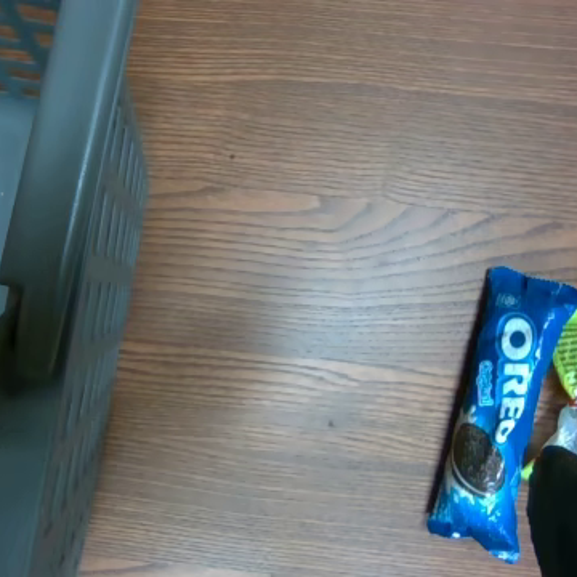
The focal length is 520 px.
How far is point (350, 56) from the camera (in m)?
0.398
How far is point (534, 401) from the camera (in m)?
0.354
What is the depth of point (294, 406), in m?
0.390
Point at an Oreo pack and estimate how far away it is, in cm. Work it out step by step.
Position in the image: (531, 303)
Opposite edges: (473, 536), (537, 279)
Size in the image = √((537 - 473)² + (536 - 279)²) = 265 px
Actual size ≈ 18.5 cm
Depth = focal length · actual size / size in the image = 520 · 18.5 / 265 = 36.3 cm
